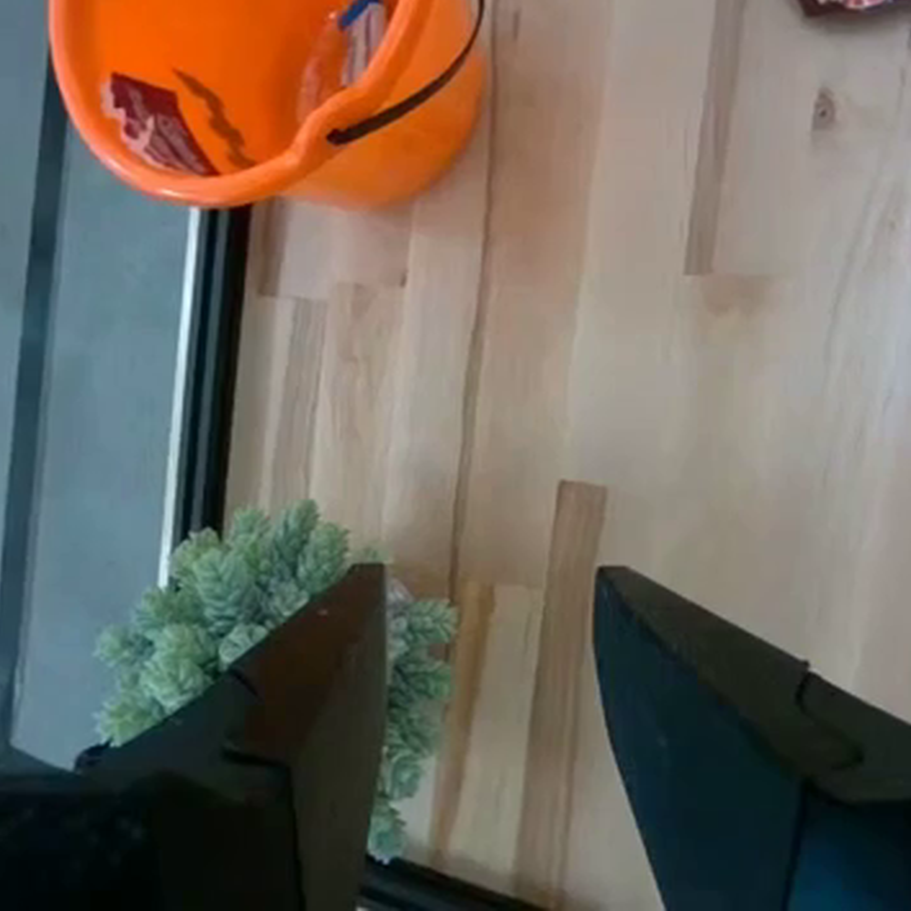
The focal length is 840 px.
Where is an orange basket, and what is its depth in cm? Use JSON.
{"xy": [268, 91], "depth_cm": 41.3}
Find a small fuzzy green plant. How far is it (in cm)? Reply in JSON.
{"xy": [220, 593], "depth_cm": 30.9}
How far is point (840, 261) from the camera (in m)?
0.334
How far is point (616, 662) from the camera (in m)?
0.097
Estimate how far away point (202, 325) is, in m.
0.444
